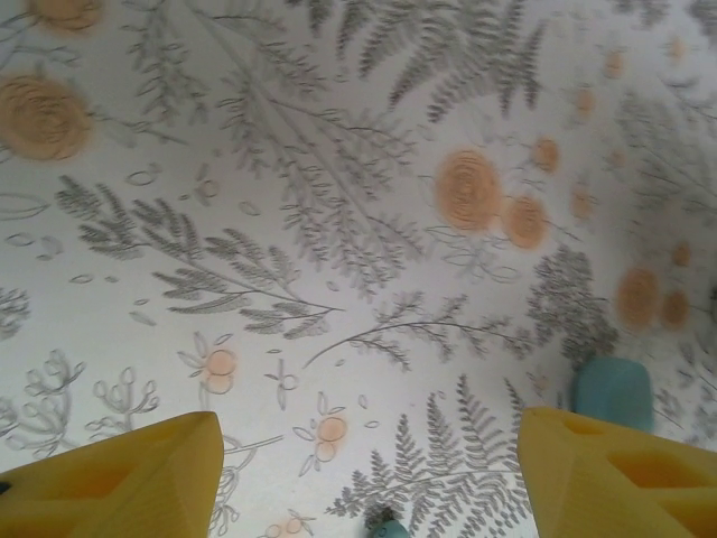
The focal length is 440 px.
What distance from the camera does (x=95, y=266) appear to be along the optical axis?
0.498ft

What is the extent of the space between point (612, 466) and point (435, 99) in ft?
0.589

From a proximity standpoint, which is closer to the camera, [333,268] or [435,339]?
[333,268]

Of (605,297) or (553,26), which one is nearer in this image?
(553,26)

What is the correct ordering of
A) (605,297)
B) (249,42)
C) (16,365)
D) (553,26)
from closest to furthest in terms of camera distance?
(16,365), (249,42), (553,26), (605,297)

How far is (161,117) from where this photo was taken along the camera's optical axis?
0.519 ft

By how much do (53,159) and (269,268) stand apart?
0.082 m

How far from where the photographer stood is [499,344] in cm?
23.0

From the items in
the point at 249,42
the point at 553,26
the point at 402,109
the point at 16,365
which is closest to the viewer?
the point at 16,365

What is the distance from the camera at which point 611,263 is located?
264 millimetres

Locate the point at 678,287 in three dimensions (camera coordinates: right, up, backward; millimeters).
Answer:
(215, -12, -294)

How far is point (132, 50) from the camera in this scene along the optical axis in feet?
0.502

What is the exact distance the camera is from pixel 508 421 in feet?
0.773

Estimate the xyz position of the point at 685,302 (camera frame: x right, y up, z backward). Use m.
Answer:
(0.223, -0.022, -0.298)

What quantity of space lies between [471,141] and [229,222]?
124 millimetres

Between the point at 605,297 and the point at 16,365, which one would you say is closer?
the point at 16,365

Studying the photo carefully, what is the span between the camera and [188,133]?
6.38 inches

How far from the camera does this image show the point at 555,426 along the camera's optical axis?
7.8cm

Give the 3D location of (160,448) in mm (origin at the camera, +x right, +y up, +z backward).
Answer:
(-34, -30, -72)

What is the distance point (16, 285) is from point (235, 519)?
0.394 feet

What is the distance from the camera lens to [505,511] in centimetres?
23.8

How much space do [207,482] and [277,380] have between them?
9.9cm

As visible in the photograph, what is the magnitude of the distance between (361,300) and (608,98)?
0.644 ft
